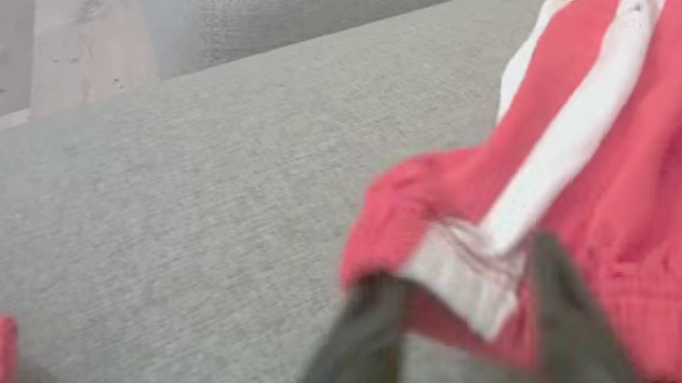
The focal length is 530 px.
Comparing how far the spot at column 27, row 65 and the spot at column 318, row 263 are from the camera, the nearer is the spot at column 318, row 263.
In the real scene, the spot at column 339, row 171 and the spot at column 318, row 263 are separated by 4.0 cm, point to point.
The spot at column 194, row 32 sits 46.5 cm from the camera.
